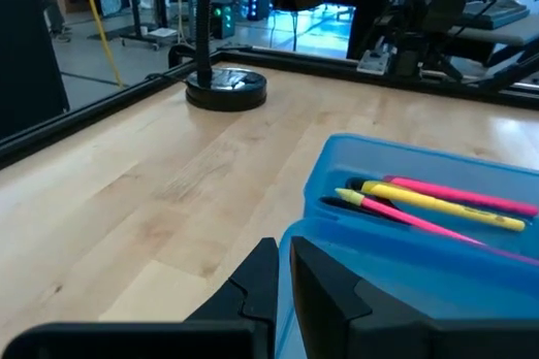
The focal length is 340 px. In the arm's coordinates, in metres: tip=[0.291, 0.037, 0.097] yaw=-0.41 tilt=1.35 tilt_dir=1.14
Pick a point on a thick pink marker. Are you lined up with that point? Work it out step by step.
Thick pink marker: pixel (444, 192)
Spot straight below the gripper: below the image
Gap right in the image ≈ 0.180 m
Gap up in the image ≈ 0.181 m
Image right, in the arm's axes = (cos(yaw), sin(yaw)) = (cos(-0.41), sin(-0.41)) = (0.917, -0.399)
Image up, in the arm's axes = (-sin(yaw), cos(yaw)) = (0.399, 0.917)
Move = gap right · image right + gap up · image up = 0.180 · (0.917, -0.399) + 0.181 · (0.399, 0.917) = (0.237, 0.094) m
Goal = tip + move = (0.291, 0.037) + (0.237, 0.094) = (0.528, 0.131) m
Length of the move = √(0.237² + 0.094²) = 0.255 m
Lined up (within 0.02 m)? 0.255 ≥ 0.02, so no
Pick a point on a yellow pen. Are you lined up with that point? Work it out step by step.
Yellow pen: pixel (384, 190)
Spot straight below the gripper: below the image
Gap right in the image ≈ 0.116 m
Gap up in the image ≈ 0.169 m
Image right, in the arm's axes = (cos(yaw), sin(yaw)) = (cos(-0.41), sin(-0.41)) = (0.917, -0.399)
Image up, in the arm's axes = (-sin(yaw), cos(yaw)) = (0.399, 0.917)
Move = gap right · image right + gap up · image up = 0.116 · (0.917, -0.399) + 0.169 · (0.399, 0.917) = (0.174, 0.109) m
Goal = tip + move = (0.291, 0.037) + (0.174, 0.109) = (0.465, 0.146) m
Length of the move = √(0.174² + 0.109²) = 0.205 m
Lined up (within 0.02 m)? 0.205 ≥ 0.02, so no
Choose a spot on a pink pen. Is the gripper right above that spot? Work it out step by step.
Pink pen: pixel (350, 195)
Spot straight below the gripper: below the image
Gap right in the image ≈ 0.085 m
Gap up in the image ≈ 0.165 m
Image right, in the arm's axes = (cos(yaw), sin(yaw)) = (cos(-0.41), sin(-0.41)) = (0.917, -0.399)
Image up, in the arm's axes = (-sin(yaw), cos(yaw)) = (0.399, 0.917)
Move = gap right · image right + gap up · image up = 0.085 · (0.917, -0.399) + 0.165 · (0.399, 0.917) = (0.144, 0.117) m
Goal = tip + move = (0.291, 0.037) + (0.144, 0.117) = (0.435, 0.154) m
Length of the move = √(0.144² + 0.117²) = 0.186 m
Lined up (within 0.02 m)? 0.186 ≥ 0.02, so no
